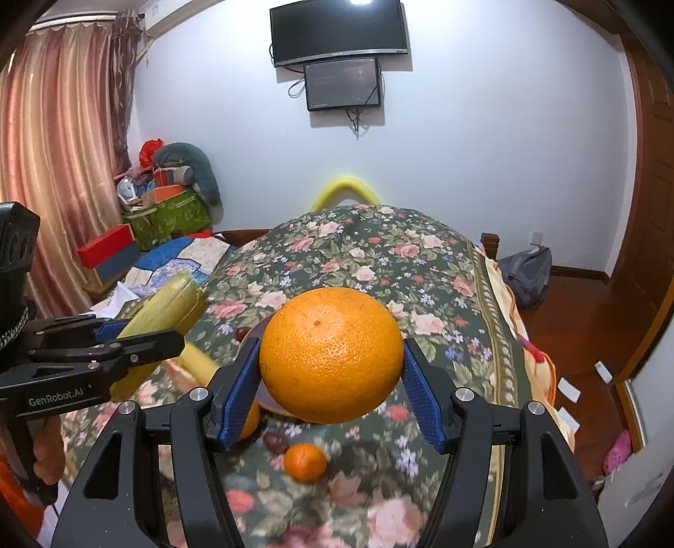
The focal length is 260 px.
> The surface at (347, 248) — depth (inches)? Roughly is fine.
Looks like 23 in.
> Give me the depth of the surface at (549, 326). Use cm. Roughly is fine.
About 102 cm.
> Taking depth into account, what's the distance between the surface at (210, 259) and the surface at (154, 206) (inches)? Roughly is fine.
Looks like 30 in.
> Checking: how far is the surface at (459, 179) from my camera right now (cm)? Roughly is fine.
127 cm from the camera.
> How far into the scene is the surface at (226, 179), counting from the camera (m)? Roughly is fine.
Roughly 1.59 m.
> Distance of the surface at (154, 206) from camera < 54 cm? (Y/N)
N.
